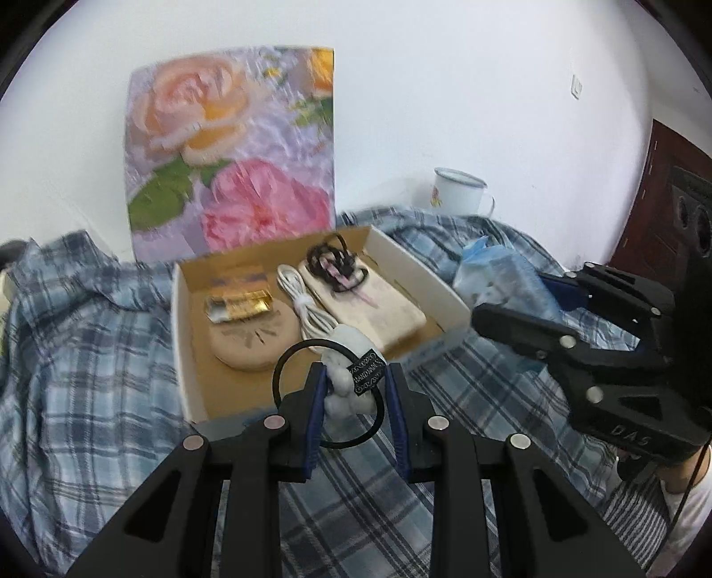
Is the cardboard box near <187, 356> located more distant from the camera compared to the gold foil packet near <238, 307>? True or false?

False

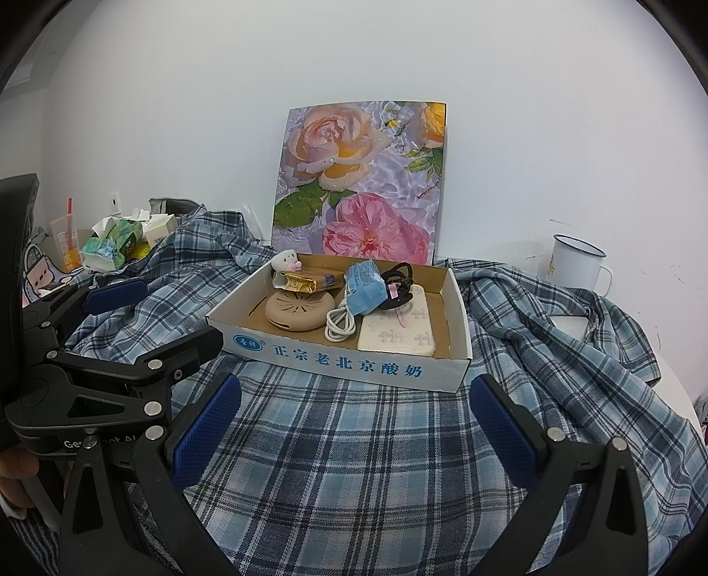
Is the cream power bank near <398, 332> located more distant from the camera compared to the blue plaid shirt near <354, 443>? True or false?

True

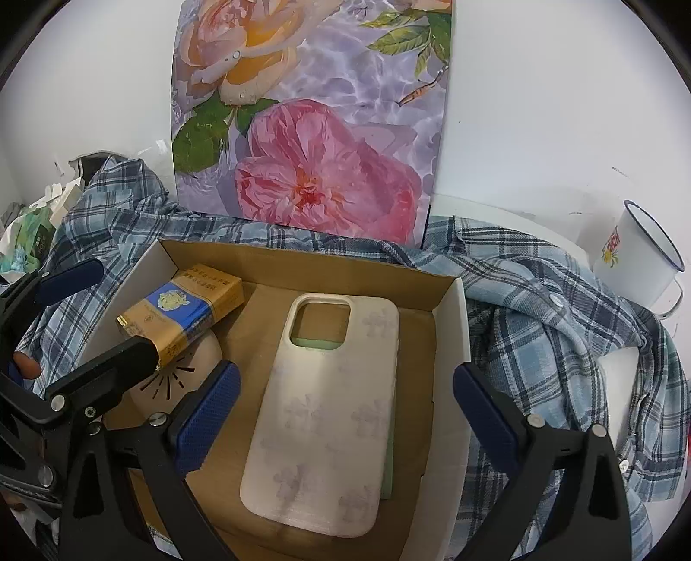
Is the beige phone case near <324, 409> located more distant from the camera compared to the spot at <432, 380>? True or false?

False

